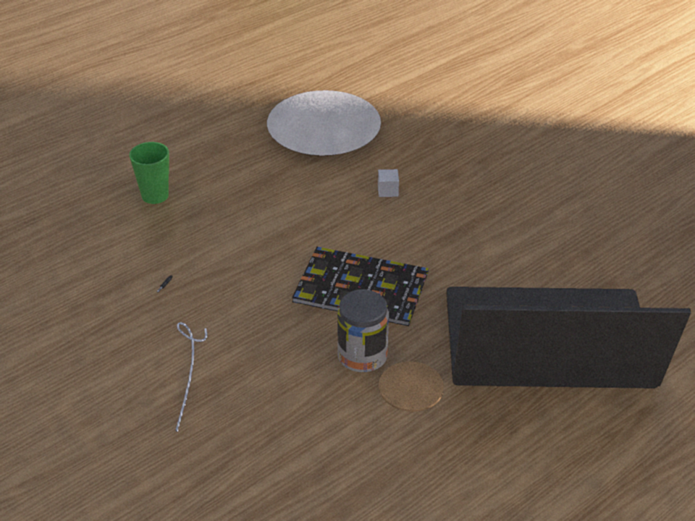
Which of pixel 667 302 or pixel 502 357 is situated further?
pixel 667 302

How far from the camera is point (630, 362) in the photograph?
162.0cm

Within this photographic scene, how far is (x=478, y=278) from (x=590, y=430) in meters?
0.357

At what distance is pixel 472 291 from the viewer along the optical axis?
1.824 m

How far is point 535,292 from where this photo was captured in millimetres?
1822

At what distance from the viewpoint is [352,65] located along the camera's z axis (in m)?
2.376

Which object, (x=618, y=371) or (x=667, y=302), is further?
(x=667, y=302)

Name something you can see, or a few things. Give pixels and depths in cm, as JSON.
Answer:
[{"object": "block", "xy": [388, 183], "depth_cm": 201.3}, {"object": "jar", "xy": [363, 331], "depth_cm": 163.9}]

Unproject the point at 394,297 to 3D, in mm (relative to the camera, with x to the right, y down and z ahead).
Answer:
(77, 62, 1815)

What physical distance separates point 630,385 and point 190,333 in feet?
2.275

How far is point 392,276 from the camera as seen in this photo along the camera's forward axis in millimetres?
1854

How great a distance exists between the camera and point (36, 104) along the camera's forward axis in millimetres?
2262

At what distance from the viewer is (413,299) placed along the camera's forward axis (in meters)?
1.812

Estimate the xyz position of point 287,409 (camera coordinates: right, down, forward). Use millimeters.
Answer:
(-89, 224, 1647)

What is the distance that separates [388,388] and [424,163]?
588 mm

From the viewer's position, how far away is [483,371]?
1.648m

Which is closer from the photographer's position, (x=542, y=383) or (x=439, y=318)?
(x=542, y=383)

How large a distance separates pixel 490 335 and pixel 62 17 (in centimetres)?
145.4
